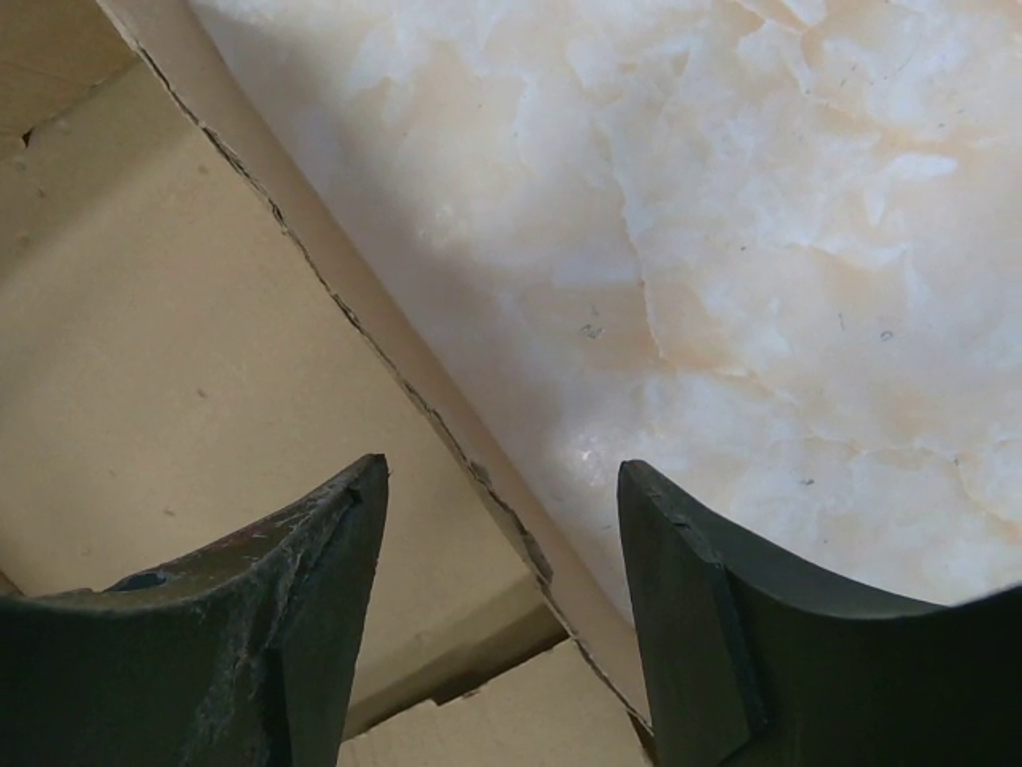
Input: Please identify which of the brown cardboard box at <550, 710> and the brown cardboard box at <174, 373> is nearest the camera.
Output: The brown cardboard box at <174, 373>
